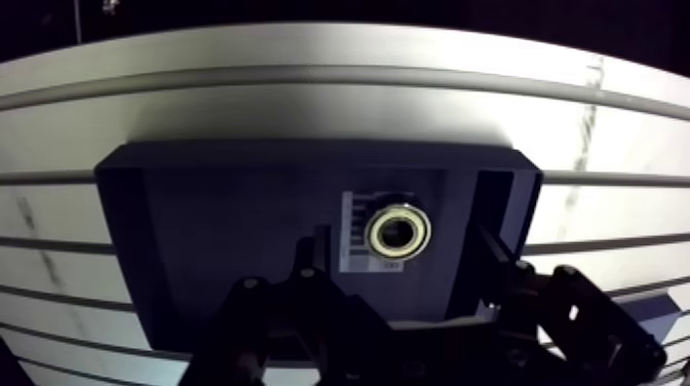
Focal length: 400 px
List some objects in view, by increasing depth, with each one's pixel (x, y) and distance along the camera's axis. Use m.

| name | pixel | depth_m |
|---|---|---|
| metal ring | [418, 220] | 0.190 |
| dark blue box | [187, 221] | 0.203 |

